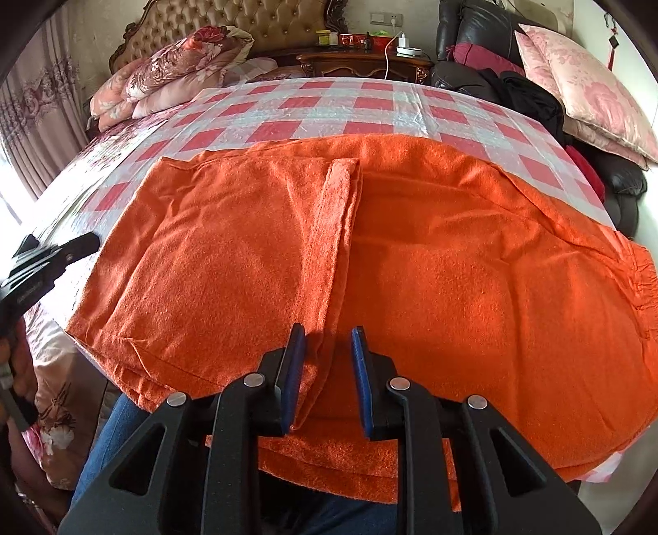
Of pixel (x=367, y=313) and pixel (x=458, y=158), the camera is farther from pixel (x=458, y=158).
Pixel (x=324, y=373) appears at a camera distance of 115 millimetres.
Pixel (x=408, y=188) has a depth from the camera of 173 millimetres.
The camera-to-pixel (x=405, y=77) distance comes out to 807 millimetres.
